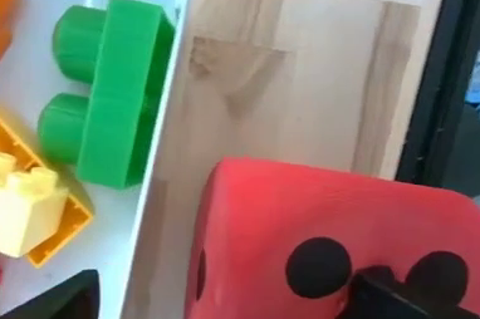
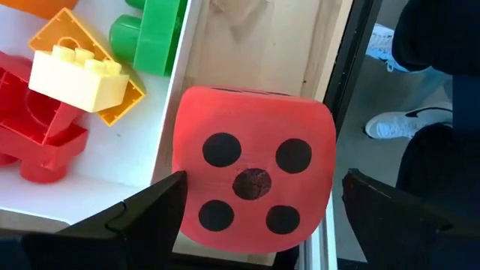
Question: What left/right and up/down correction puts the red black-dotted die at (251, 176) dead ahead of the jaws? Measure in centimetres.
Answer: 0.6 cm to the left / 0.1 cm up.

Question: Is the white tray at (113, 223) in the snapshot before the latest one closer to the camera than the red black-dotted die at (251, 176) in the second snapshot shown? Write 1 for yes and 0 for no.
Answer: 0

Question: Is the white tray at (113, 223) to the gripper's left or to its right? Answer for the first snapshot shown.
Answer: Left.

